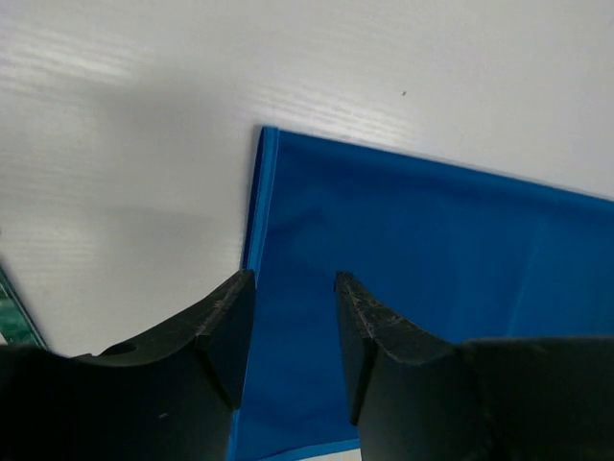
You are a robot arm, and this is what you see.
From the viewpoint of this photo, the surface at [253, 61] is eight inches away.
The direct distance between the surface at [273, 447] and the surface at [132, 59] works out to eleven inches.
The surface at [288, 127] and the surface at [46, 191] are five inches apart.
